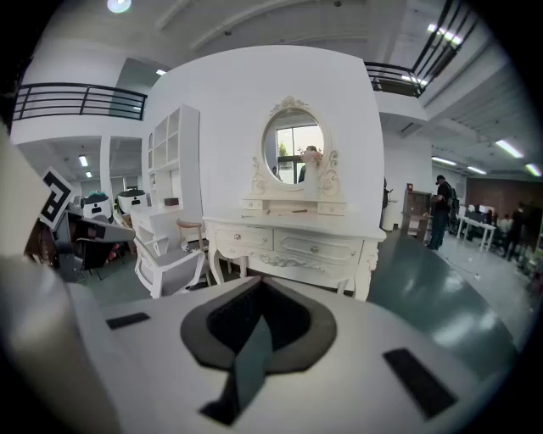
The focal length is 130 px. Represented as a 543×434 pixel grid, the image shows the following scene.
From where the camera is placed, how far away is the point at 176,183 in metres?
1.476

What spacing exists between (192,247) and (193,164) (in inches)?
33.94

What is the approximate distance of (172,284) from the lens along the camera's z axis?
0.637 metres

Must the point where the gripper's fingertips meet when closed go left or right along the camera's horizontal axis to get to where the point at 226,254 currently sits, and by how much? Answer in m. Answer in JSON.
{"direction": "left", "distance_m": 0.244}

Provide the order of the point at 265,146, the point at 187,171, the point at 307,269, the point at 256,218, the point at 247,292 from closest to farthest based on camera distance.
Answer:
the point at 247,292 < the point at 307,269 < the point at 256,218 < the point at 265,146 < the point at 187,171

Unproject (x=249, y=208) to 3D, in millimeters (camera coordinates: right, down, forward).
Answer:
(-143, -66, 955)

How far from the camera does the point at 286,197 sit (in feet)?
2.772

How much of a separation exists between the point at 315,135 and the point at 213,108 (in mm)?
1068

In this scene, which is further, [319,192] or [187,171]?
[187,171]

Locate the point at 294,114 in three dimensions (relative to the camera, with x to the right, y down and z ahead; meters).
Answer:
(0.199, -0.763, 0.789)

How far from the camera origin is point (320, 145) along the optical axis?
78.9cm

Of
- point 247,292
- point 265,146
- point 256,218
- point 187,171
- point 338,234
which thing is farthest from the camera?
point 187,171

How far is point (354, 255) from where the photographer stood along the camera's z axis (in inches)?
18.45

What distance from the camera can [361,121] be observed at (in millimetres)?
621

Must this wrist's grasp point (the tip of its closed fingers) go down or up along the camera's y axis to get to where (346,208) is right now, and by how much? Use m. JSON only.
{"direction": "up", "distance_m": 0.100}

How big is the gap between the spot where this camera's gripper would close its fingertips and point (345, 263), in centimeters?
52.7

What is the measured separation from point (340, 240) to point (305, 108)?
2.946ft

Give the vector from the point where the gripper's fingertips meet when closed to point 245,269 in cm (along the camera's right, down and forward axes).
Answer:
(-21.6, 48.1, 111.3)

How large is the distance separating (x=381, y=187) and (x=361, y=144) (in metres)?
0.315

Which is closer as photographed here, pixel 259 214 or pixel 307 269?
pixel 307 269

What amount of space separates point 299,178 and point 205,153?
100.1cm

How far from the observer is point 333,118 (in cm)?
68.1

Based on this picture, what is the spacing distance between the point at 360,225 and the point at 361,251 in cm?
12.4

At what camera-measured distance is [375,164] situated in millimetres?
659

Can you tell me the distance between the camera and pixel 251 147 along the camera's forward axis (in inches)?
37.80

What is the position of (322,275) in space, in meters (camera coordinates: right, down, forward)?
(0.252, 0.271, 0.531)

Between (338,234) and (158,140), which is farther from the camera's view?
(158,140)
